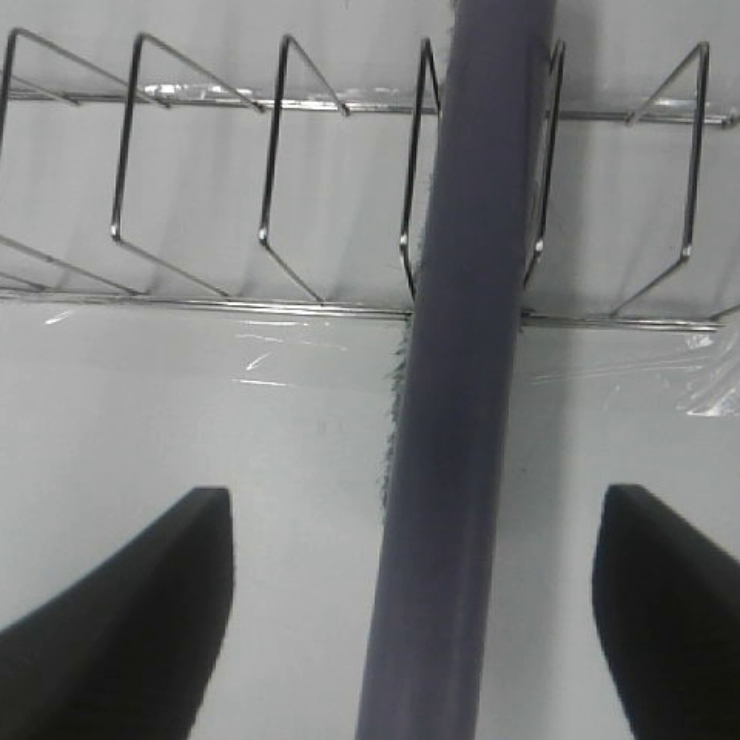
Input: Locate the brush handle with one point.
Output: (458, 401)
